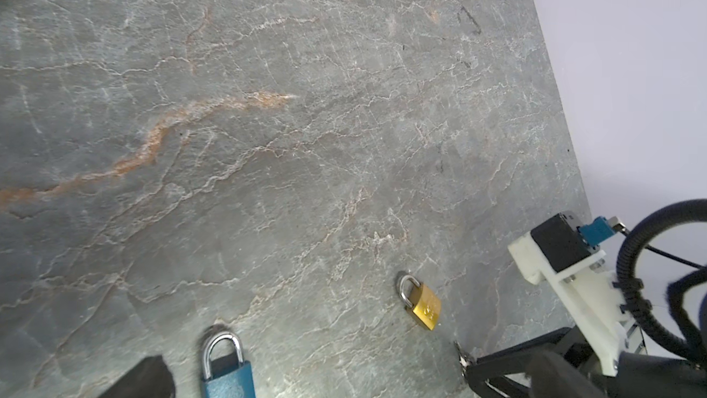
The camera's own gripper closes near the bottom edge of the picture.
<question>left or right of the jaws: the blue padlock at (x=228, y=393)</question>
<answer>Going by the photo, left.</answer>
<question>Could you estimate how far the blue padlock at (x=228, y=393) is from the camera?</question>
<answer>18.0 centimetres, roughly.</answer>
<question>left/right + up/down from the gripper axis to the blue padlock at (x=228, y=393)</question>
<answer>You'd move 5.5 centimetres to the left and 8.5 centimetres down.</answer>
